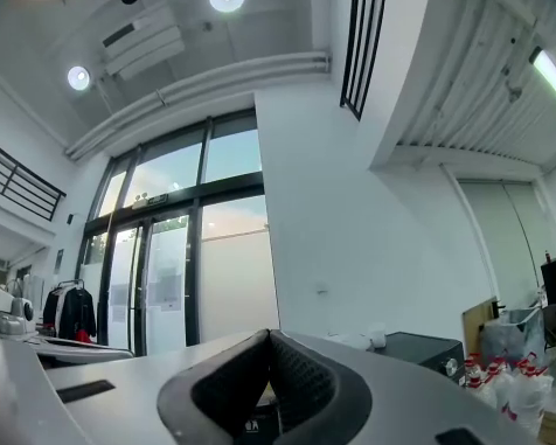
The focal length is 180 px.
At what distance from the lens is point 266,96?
280.2 cm

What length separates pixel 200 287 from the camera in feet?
5.81

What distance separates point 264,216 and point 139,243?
1.81m

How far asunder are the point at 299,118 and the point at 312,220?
5.411ft

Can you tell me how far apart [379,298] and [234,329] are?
1402 millimetres

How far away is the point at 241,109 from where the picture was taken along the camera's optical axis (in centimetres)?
316.9

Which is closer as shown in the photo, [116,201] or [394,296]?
[394,296]

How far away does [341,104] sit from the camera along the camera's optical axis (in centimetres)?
246.3

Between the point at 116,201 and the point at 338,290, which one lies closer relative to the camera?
the point at 338,290

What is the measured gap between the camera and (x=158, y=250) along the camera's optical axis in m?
2.02

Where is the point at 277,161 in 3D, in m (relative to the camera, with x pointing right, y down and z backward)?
(-0.005, -0.713, -2.048)

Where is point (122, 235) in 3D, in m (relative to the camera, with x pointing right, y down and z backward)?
(-2.432, 0.133, -2.210)

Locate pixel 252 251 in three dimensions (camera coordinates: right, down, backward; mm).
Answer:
(-277, 319, -1911)

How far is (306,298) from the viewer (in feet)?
4.47

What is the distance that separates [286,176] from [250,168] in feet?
2.42

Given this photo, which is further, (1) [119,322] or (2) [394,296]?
(1) [119,322]

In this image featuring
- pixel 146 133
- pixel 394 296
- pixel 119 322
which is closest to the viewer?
pixel 394 296

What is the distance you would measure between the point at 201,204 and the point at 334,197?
5.454 ft

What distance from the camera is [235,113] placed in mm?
3174

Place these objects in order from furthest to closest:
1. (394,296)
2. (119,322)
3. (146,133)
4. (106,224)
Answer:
(146,133), (106,224), (119,322), (394,296)

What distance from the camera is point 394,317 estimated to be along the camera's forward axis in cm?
121.2

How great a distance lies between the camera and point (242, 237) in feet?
6.57

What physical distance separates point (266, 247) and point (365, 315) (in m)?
1.19
